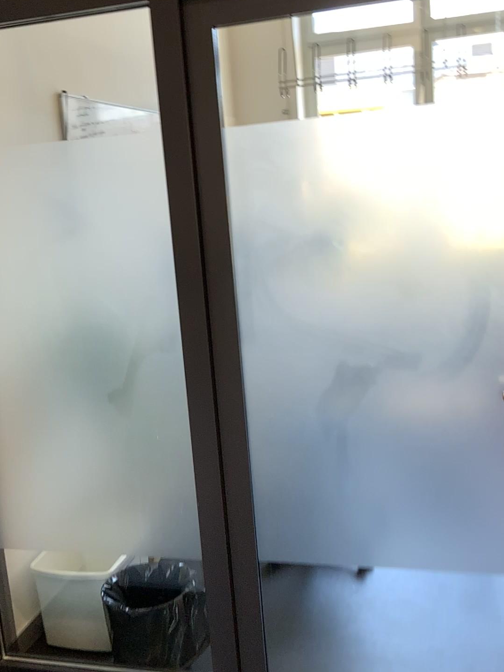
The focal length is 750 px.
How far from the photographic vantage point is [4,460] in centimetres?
236

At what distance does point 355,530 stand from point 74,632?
1128 millimetres

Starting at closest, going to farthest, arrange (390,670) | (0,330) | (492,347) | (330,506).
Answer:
(492,347) < (330,506) < (0,330) < (390,670)

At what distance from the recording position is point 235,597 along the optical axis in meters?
2.24

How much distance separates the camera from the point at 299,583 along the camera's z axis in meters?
2.95

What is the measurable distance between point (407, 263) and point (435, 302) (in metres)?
0.12

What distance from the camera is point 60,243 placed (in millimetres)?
2120

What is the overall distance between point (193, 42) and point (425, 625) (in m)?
2.04

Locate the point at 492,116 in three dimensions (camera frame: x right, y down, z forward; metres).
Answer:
(0.57, -0.52, 1.78)

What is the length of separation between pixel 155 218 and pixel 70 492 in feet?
2.92

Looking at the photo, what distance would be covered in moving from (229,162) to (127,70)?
1.70 metres

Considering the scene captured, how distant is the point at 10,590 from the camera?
2.67 metres

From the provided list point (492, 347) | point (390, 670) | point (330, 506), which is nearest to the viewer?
point (492, 347)

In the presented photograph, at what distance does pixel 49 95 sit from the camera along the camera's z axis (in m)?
2.90

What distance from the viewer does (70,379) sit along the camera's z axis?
2220 mm

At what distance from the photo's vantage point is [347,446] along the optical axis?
2.07 m

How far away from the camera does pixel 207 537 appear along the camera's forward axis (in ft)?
7.21

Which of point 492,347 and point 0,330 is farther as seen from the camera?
point 0,330

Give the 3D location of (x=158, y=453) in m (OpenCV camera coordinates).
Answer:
(-0.27, 0.34, 2.21)

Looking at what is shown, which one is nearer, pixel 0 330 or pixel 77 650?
pixel 0 330

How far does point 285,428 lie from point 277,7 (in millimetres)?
1105

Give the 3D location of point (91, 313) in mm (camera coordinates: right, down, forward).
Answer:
(-461, -66, 2147)

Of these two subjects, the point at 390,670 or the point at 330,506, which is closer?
the point at 330,506
